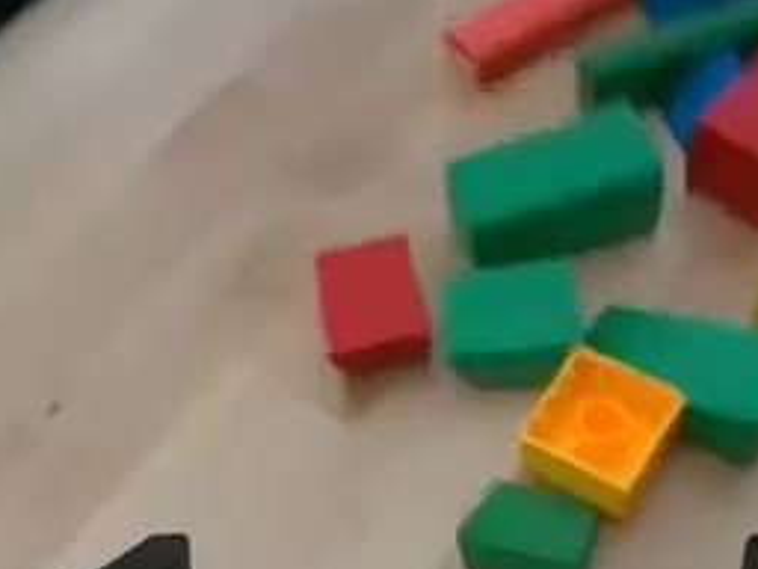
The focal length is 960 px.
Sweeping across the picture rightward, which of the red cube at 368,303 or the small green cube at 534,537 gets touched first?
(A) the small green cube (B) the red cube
B
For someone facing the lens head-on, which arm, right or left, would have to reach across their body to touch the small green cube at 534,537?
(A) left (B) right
B
